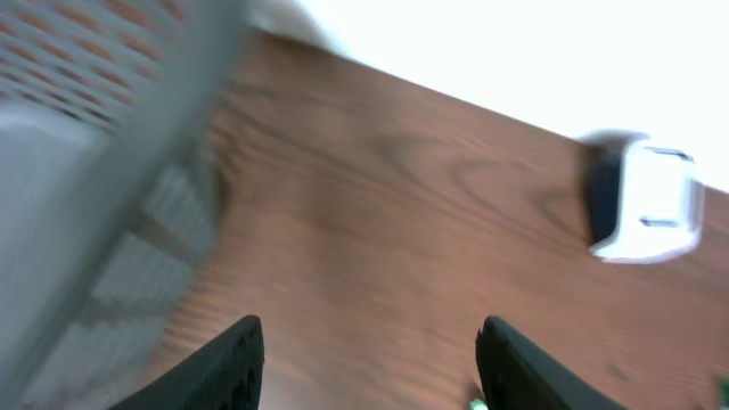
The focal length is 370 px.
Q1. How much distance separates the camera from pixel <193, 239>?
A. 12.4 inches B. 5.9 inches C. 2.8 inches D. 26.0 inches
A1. A

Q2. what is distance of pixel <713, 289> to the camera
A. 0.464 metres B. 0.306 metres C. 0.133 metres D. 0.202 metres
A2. A

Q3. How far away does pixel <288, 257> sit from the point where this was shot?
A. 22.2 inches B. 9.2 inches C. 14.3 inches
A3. C

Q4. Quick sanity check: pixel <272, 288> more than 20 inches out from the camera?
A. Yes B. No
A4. B

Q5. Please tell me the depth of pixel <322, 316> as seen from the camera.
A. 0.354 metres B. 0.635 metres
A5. A

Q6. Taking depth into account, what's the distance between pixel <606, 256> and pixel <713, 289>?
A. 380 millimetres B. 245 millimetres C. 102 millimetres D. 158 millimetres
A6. D

